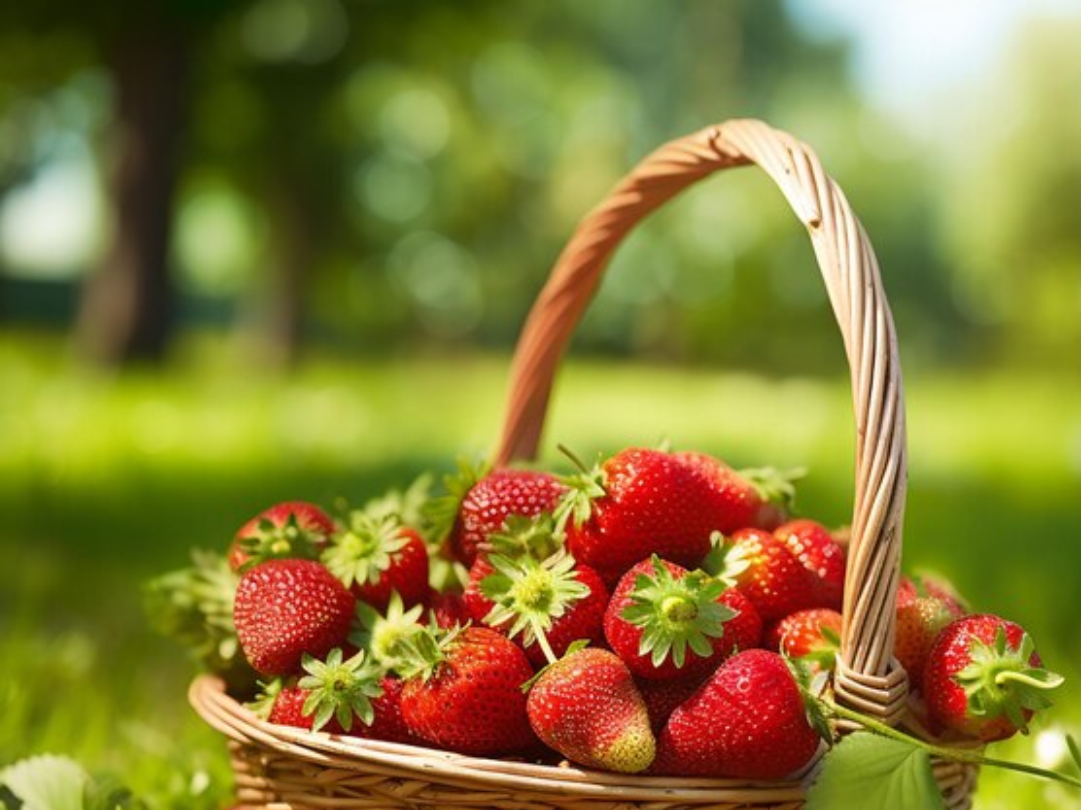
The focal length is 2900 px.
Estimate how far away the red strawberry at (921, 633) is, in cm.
79.9
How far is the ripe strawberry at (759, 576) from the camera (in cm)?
79.9
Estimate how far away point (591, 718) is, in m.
0.74
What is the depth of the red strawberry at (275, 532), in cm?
84.4
